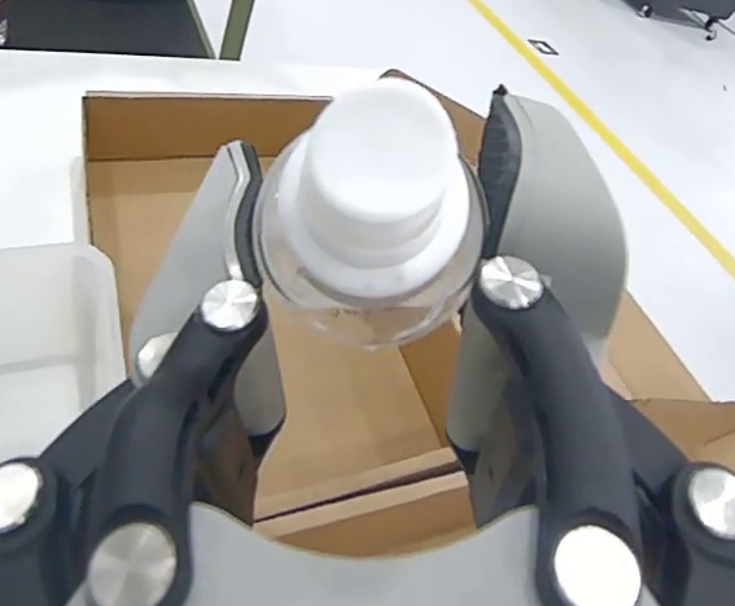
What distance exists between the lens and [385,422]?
446 millimetres

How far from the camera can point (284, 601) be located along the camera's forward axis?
65mm

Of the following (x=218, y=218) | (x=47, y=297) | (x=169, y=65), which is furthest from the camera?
(x=169, y=65)

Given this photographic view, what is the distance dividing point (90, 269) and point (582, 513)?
0.330 meters

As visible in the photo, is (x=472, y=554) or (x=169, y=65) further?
(x=169, y=65)

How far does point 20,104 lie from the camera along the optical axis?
52.3cm

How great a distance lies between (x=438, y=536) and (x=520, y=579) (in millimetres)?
372

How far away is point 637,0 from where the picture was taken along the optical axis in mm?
3297

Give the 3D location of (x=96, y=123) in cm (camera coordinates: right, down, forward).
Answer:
(-21.4, -13.7, 47.5)

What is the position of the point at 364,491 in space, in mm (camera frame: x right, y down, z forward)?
(-2, 95, 350)

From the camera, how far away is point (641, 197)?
1888mm

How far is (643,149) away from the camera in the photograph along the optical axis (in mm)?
2106

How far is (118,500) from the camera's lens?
71 millimetres

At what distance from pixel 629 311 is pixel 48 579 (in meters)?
0.582

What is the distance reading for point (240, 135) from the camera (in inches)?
21.04

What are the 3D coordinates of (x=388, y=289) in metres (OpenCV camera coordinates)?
(0.003, -0.002, 0.095)

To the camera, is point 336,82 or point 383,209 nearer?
point 383,209

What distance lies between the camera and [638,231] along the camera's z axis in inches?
69.26

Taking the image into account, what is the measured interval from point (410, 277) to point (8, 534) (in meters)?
0.057

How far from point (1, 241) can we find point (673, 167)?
2164 millimetres

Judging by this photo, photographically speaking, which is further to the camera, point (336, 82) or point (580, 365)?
point (336, 82)

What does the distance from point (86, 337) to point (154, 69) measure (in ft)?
1.082

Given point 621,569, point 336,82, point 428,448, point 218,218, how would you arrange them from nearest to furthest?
point 621,569
point 218,218
point 428,448
point 336,82
